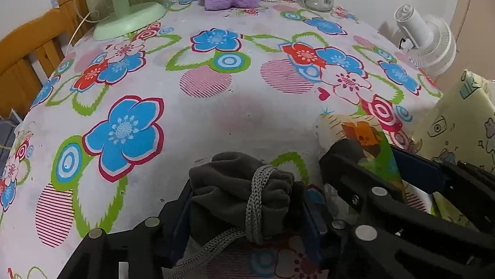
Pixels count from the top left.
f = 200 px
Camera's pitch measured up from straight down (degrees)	37 degrees
